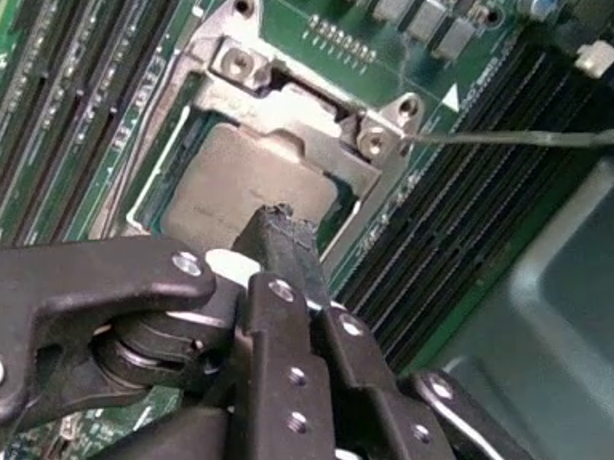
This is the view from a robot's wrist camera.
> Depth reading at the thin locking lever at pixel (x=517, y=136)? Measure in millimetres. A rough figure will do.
154 millimetres
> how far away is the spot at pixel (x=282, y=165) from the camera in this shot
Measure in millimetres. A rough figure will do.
185 millimetres
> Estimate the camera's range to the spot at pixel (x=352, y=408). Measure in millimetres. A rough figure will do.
104 millimetres
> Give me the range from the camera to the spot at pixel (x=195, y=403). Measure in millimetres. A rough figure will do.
113 millimetres
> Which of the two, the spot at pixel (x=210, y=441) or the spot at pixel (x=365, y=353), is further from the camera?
The spot at pixel (x=365, y=353)
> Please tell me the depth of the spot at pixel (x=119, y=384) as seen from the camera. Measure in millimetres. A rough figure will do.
106 millimetres
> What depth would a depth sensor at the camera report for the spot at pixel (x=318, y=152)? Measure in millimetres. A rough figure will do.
186 millimetres
